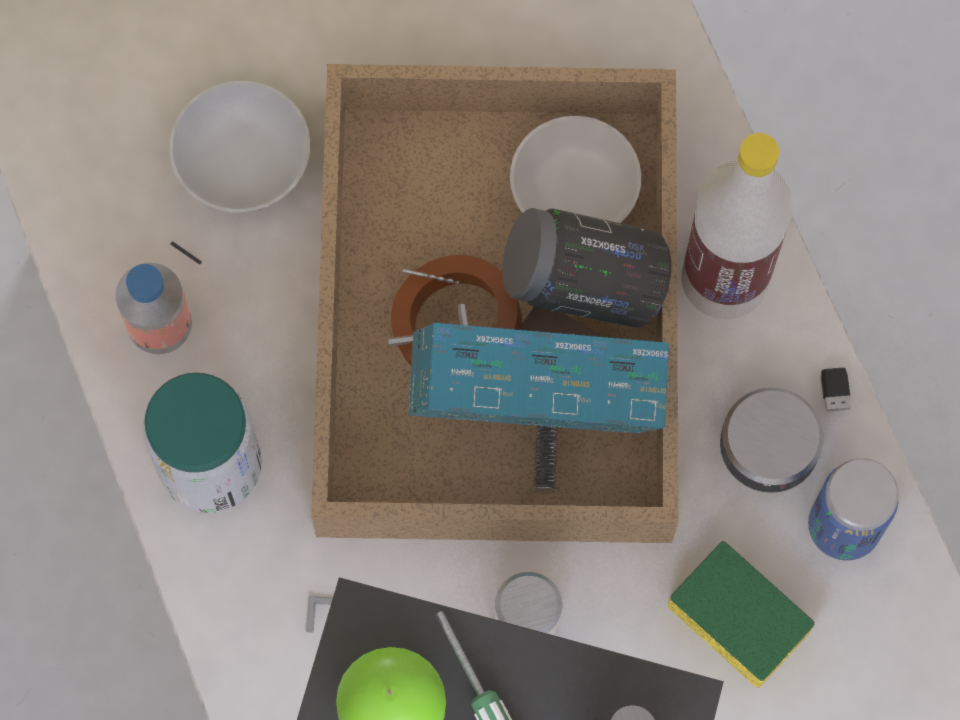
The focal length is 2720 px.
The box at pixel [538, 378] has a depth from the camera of 2.19 m.
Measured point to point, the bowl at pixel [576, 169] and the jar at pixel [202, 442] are 0.44 m apart.
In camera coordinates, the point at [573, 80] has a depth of 2.34 m.
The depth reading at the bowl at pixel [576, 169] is 2.39 m.
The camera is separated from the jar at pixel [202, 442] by 2.17 m.
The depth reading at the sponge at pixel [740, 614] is 2.24 m.
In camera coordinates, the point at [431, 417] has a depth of 2.32 m.
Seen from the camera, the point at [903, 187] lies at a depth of 3.07 m.
